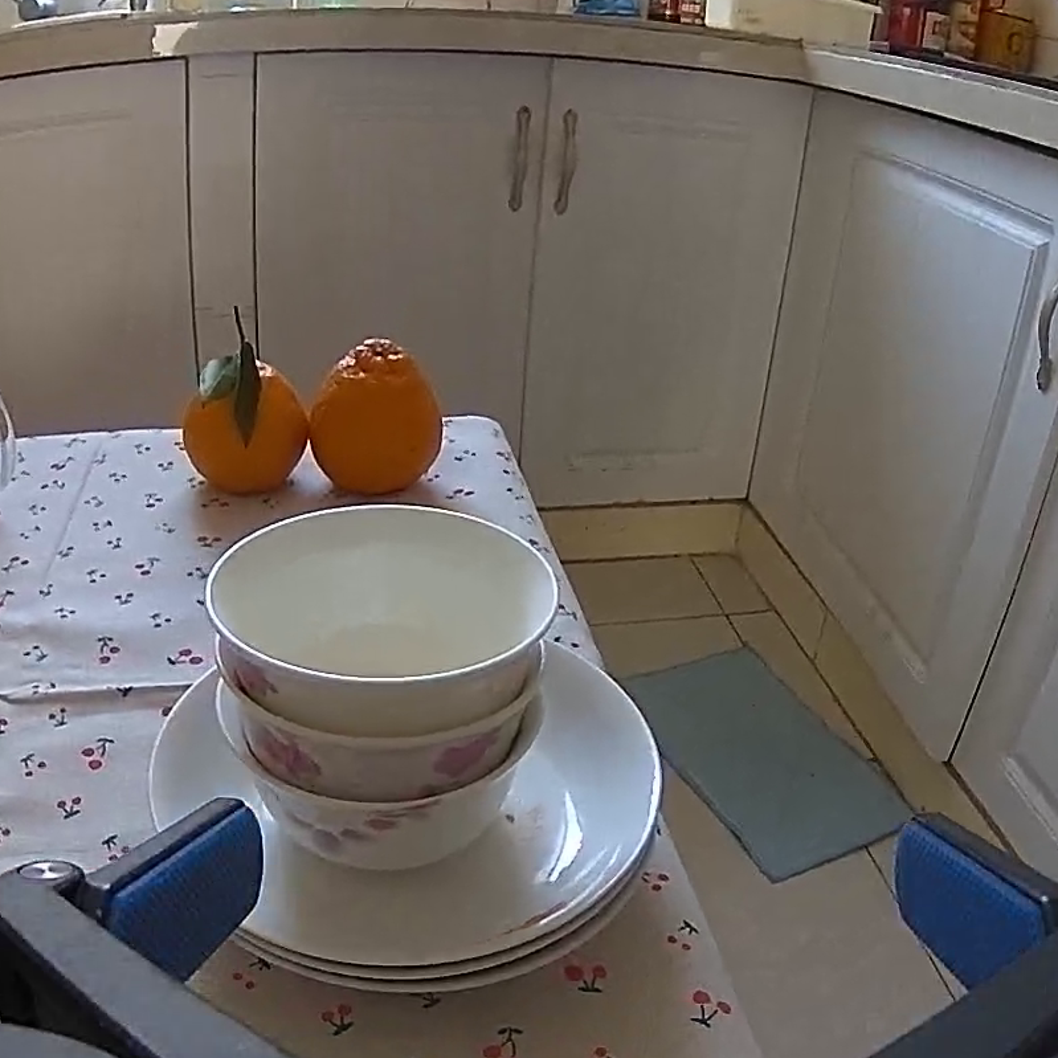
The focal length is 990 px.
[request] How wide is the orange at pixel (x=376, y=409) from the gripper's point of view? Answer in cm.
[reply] 8.1cm
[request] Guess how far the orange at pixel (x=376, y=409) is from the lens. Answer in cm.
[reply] 55.7cm
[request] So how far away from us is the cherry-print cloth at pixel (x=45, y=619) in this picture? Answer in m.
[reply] 0.452m
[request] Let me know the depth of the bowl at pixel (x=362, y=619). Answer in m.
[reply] 0.326m
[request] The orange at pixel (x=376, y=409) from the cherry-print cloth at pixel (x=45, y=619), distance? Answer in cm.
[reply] 22.2cm
